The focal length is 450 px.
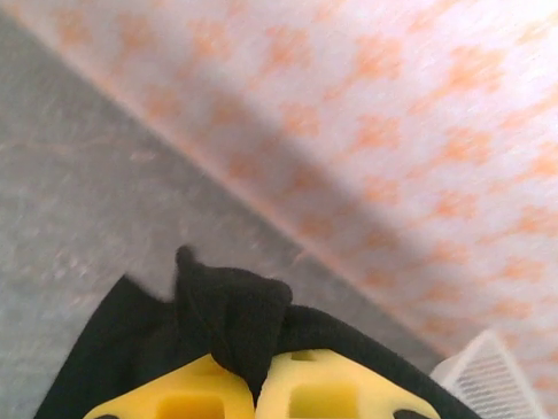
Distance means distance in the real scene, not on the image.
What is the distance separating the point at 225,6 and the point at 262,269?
34.5 cm

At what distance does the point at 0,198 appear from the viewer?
45.5 centimetres

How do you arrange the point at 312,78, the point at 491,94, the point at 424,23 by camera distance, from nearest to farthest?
the point at 424,23
the point at 491,94
the point at 312,78

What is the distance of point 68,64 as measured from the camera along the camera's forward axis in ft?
1.850

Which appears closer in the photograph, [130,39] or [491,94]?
[491,94]

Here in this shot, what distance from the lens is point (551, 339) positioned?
2.332ft

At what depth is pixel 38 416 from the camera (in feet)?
1.333

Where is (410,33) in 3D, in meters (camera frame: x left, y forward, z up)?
(-0.126, 0.435, 0.169)

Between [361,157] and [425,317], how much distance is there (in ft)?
1.140

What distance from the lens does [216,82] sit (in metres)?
0.543

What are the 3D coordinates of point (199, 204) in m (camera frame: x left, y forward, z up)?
(0.109, 0.610, 0.006)

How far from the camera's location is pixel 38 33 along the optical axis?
1.805ft

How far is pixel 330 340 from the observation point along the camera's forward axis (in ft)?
0.284

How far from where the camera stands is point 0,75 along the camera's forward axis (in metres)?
0.503

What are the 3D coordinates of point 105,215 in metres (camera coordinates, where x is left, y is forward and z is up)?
(0.205, 0.521, -0.007)

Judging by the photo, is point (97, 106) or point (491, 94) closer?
point (491, 94)

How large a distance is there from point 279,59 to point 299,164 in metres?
0.153

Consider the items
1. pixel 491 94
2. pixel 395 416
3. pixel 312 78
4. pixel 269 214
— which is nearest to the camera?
pixel 395 416

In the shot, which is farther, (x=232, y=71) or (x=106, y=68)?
(x=106, y=68)

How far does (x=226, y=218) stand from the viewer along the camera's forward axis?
630 mm

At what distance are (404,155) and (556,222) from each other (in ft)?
0.637

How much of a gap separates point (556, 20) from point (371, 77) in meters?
0.166
